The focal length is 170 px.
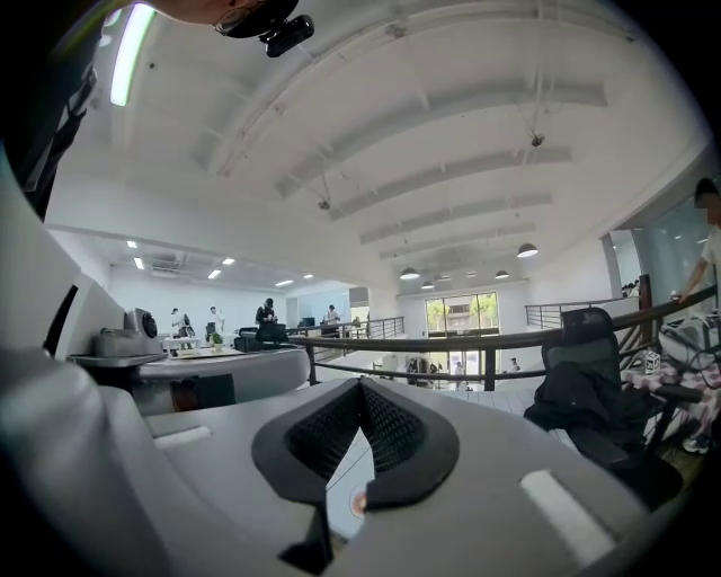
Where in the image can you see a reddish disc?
[357, 505]

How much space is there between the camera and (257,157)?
190.1cm

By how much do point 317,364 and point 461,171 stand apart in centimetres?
386.0

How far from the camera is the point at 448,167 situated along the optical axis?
2590 millimetres

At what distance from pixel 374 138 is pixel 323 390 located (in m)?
2.841

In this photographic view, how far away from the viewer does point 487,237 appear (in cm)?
437.7

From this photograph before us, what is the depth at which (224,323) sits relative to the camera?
5278mm

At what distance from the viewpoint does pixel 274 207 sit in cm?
293.8

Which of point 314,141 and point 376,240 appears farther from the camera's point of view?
point 376,240

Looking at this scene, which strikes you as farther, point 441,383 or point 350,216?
point 441,383

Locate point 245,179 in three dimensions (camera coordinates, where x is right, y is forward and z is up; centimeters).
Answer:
(-193.9, 220.7, 187.1)

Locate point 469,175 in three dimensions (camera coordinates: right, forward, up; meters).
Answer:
(2.029, 2.507, 2.190)

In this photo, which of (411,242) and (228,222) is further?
(411,242)

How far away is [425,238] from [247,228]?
191.60 inches

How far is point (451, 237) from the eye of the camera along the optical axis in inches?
196.19

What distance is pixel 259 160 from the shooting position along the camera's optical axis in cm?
197.5

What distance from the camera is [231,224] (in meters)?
2.269

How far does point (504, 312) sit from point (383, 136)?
631.4 centimetres
